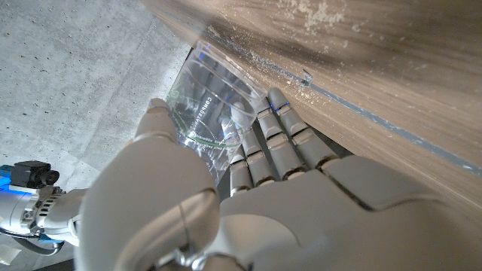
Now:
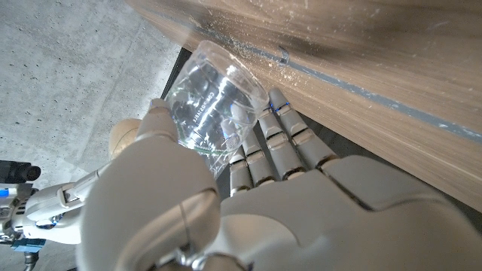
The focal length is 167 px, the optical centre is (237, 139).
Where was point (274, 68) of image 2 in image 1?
[292, 85]
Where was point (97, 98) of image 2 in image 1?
[104, 93]
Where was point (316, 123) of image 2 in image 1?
[326, 137]
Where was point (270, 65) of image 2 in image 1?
[288, 82]
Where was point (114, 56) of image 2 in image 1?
[124, 53]
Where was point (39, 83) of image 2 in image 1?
[48, 75]
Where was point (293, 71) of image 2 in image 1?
[312, 92]
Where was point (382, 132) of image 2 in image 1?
[397, 159]
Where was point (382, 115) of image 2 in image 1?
[401, 146]
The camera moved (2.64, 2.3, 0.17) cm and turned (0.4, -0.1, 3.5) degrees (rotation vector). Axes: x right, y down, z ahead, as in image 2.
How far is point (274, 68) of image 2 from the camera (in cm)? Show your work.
Same point in image 1: (292, 85)
Lens distortion: small, but non-square pixels can throw off triangulation
Depth ≈ 28.6 cm
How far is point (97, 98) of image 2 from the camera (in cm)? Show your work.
Same point in image 1: (104, 93)
Lens distortion: small
Without the rotation = (104, 93) rotated by (-0.4, 0.1, -3.5) degrees = (102, 102)
Disparity in x = 102 − 97 = 5 px, too small to triangulate
Depth ≈ 78.1 cm
